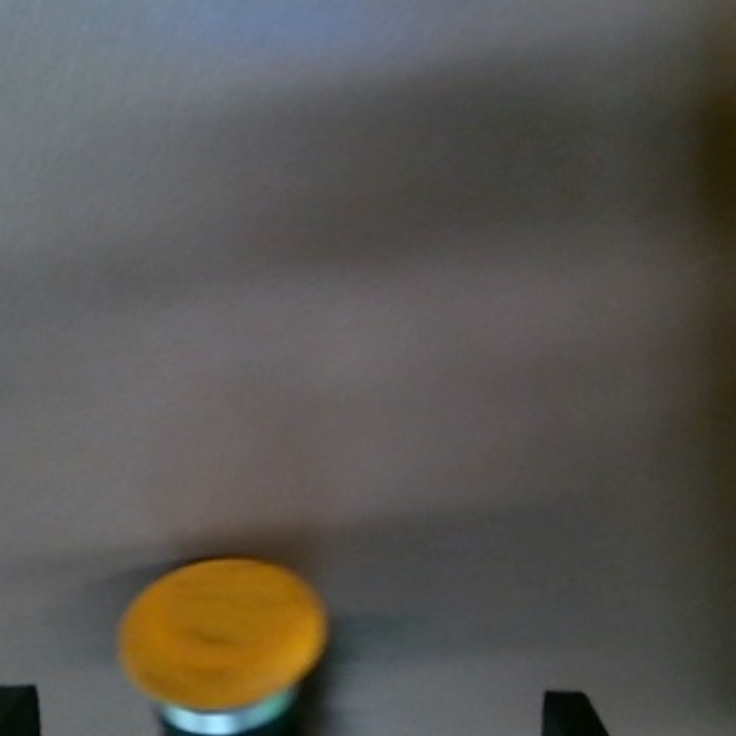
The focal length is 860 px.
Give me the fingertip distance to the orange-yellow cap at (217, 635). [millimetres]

That's about 24 mm.

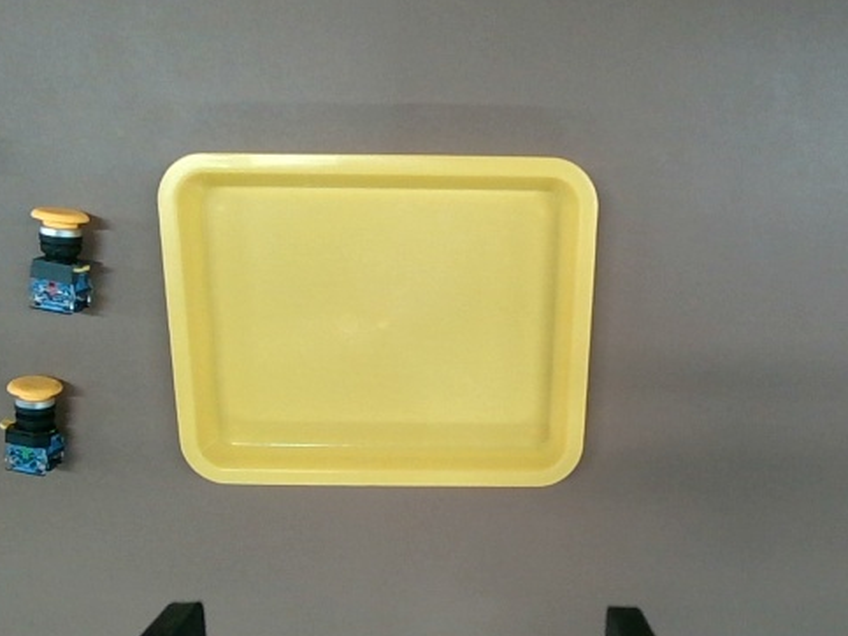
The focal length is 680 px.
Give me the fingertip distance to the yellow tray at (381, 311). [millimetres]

That's about 413 mm.

